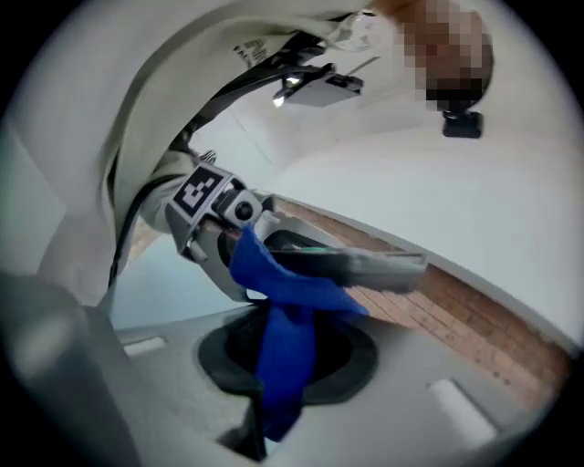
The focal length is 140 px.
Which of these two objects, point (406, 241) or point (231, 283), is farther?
point (406, 241)

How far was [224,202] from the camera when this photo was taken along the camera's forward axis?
10.1cm

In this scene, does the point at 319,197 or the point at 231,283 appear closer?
the point at 231,283

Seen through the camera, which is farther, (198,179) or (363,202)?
(363,202)

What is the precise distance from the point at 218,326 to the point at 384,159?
4.880 ft

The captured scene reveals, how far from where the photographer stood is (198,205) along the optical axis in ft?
0.316

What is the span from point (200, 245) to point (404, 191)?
101.6 centimetres

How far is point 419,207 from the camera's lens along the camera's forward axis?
22.79 inches

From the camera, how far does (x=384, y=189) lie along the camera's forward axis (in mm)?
822

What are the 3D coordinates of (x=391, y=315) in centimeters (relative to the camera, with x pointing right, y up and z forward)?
(44.8, -37.9, 49.7)

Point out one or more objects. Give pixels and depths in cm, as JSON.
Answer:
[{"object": "cloth", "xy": [281, 319], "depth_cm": 8.1}]

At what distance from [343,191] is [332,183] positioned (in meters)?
0.242

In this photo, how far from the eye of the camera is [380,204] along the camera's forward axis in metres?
0.772

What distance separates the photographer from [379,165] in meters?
1.022

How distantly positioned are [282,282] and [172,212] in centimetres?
11.5

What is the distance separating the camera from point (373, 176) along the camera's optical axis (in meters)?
0.980

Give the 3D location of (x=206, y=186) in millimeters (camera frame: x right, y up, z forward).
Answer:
(-72, 39, 101)

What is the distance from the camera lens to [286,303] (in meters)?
0.087
